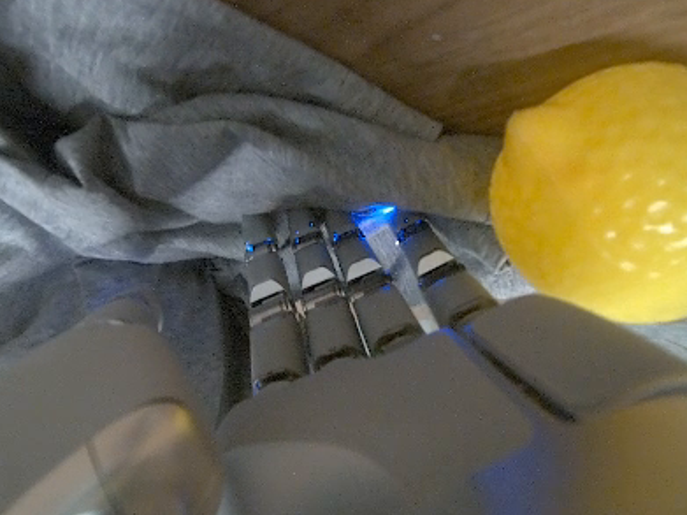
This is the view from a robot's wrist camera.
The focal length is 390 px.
In this picture, how far from the camera is the cloth located at [115, 139]? Tell me briefly.
Answer:
I'd estimate 11.1 centimetres.
The yellow ball located at [652, 192] is how far from the camera? Tell me briefly.
Answer:
The depth is 9.1 centimetres.
Estimate the camera's range to pixel [366, 148]. Tell me briefly.
Answer:
Estimated at 11.7 centimetres.
Give me the range from the camera to pixel [570, 282]. Tell me briefly.
Answer:
Roughly 10.4 centimetres from the viewpoint.
How far is the yellow ball located at [652, 192] located from pixel [366, 148]? Tell me briefly.
Answer:
Looks like 6.6 centimetres.
Camera-to-pixel [570, 153] range? Tell me briefly.
Answer:
I'd say 9.8 centimetres.
From this vantage point, how far off is pixel [380, 102]? Tell me briefly.
Answer:
About 11.5 centimetres.
Estimate how far from the lens pixel [178, 81] is. Tell me briefly.
Answer:
Approximately 10.6 centimetres.
